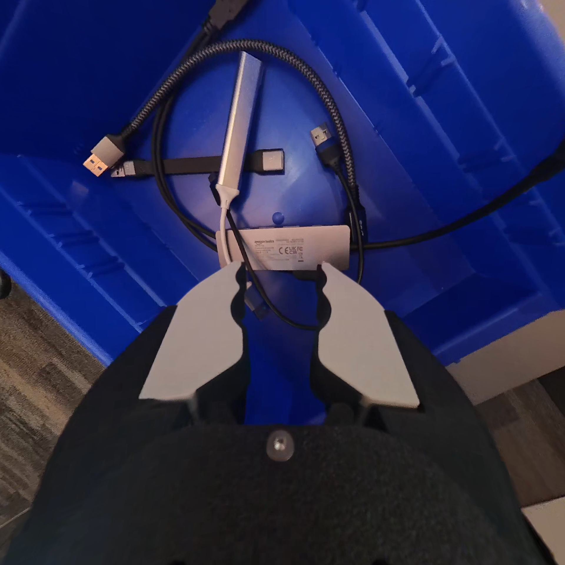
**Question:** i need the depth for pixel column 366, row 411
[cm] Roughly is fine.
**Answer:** 6 cm

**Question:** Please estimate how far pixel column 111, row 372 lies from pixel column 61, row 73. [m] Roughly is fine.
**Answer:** 0.17 m

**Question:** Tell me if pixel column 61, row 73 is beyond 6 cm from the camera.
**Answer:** Yes

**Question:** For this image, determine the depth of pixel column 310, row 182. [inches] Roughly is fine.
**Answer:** 7 in

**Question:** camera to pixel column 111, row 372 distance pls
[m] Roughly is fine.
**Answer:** 0.07 m

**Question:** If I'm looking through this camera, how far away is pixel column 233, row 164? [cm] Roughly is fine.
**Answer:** 17 cm

